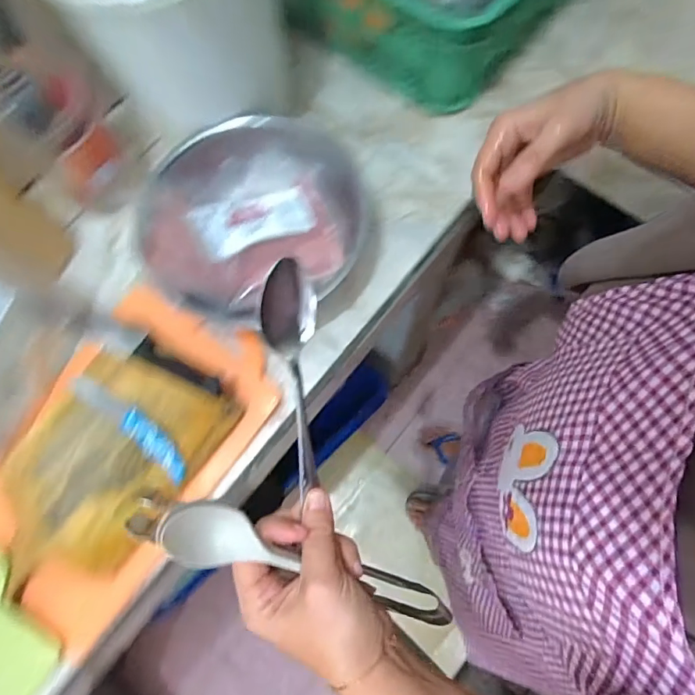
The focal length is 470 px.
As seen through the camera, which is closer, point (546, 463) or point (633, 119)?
point (546, 463)

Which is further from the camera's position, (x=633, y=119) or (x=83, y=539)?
(x=83, y=539)

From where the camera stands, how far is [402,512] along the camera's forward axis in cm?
126.4

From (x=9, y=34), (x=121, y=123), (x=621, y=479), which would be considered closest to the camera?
(x=621, y=479)

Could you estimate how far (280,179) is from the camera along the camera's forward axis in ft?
2.00

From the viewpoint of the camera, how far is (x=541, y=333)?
1.38m

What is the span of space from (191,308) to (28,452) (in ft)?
0.84

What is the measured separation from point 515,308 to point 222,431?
1.09m

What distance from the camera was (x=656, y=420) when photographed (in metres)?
0.19

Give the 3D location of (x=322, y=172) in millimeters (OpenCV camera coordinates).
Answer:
(-32, -220, 594)

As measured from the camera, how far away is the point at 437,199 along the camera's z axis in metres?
0.61

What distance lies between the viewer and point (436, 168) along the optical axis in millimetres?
621

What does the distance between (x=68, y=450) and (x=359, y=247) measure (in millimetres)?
417

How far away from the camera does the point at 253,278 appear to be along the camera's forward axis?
540 millimetres

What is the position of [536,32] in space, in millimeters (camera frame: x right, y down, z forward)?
(267, -446, 667)

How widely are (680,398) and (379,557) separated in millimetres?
1139

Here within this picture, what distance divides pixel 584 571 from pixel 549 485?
0.04 m

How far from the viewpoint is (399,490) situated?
4.257 feet

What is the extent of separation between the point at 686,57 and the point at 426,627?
1.26 m

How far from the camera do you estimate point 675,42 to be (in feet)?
2.22

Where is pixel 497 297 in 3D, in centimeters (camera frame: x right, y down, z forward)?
(44.2, -14.9, 139.1)

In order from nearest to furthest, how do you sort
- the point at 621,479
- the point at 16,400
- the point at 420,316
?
1. the point at 621,479
2. the point at 16,400
3. the point at 420,316
